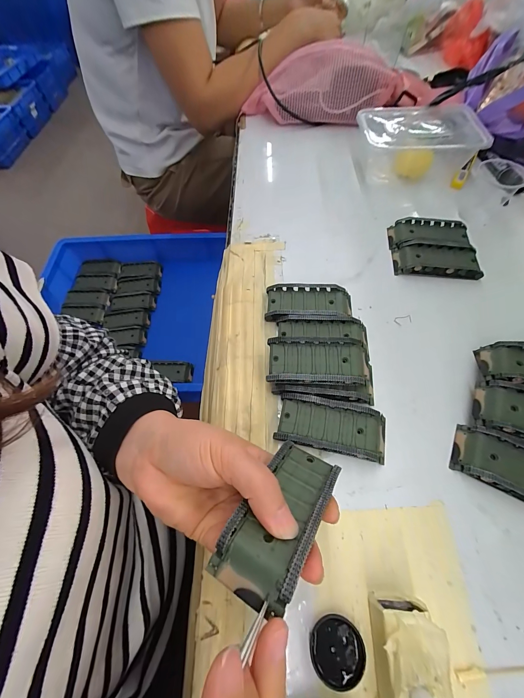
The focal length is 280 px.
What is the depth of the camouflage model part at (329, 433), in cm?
25.7
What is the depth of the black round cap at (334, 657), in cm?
19.2
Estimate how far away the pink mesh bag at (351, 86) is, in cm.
50.4
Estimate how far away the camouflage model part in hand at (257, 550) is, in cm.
17.0
